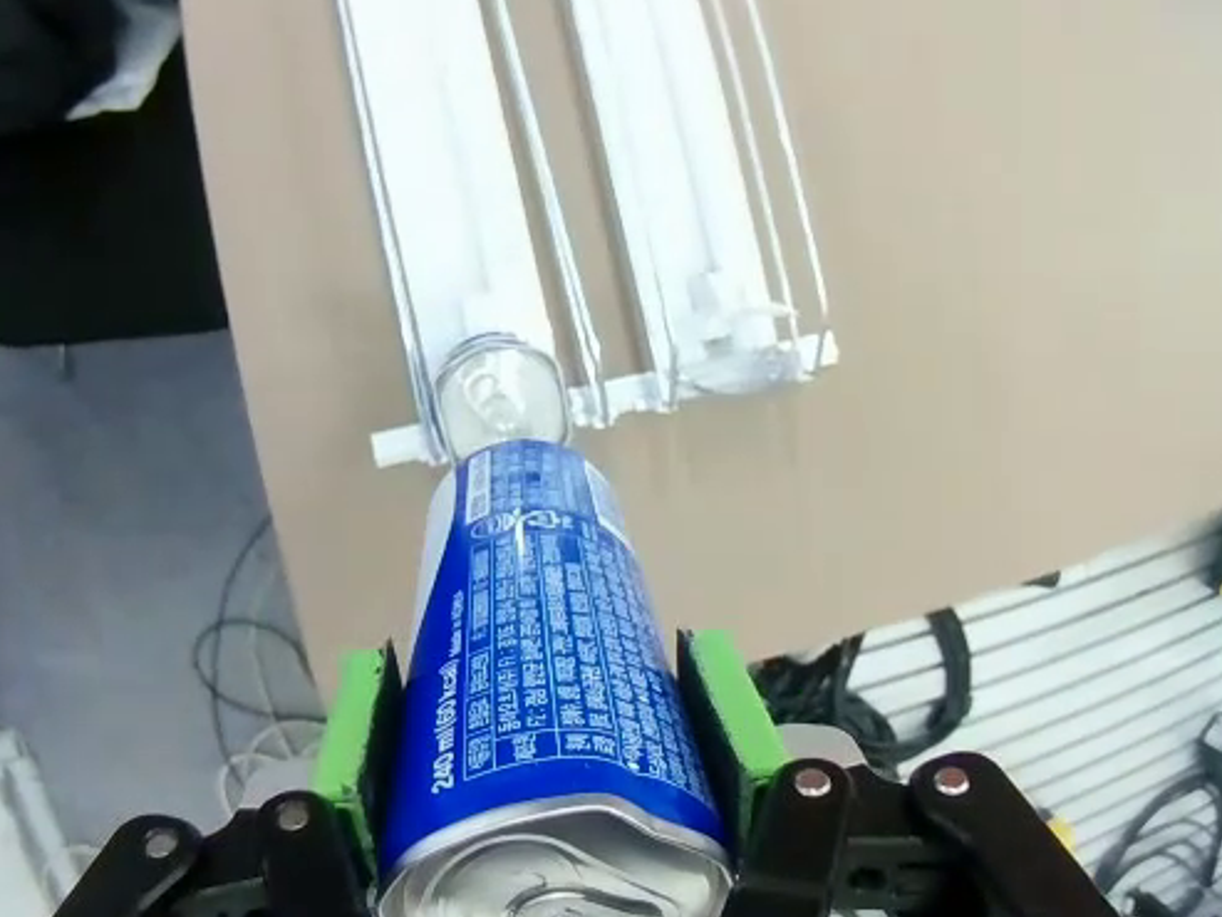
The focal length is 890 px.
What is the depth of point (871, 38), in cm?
44.6
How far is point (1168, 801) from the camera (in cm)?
66.6
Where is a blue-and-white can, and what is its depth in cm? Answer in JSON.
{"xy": [551, 851], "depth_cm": 10.1}
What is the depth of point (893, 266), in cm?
46.1
